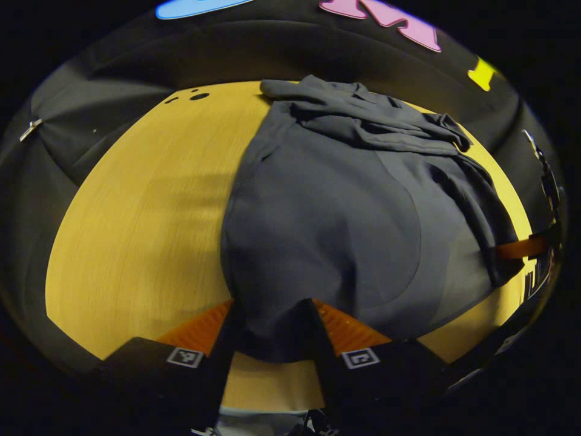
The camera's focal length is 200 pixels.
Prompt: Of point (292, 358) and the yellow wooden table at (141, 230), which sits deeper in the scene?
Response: The yellow wooden table at (141, 230)

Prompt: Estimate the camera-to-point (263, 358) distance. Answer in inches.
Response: Roughly 4.1 inches

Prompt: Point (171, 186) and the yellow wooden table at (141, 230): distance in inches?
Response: Roughly 2.8 inches

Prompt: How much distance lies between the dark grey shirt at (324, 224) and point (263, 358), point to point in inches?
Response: Roughly 5.4 inches

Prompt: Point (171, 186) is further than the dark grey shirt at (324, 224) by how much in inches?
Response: Roughly 1.1 inches

